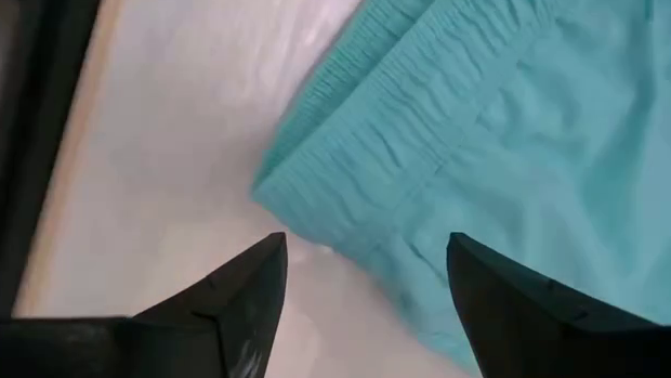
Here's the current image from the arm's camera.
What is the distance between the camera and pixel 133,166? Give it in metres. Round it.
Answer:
0.14 m.
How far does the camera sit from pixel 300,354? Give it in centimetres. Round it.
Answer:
17 cm.
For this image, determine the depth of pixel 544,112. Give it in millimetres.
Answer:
192 mm.
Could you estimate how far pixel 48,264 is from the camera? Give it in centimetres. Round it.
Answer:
14 cm.
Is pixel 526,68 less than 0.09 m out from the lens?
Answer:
Nope.
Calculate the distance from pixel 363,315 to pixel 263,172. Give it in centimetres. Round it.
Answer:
9 cm.
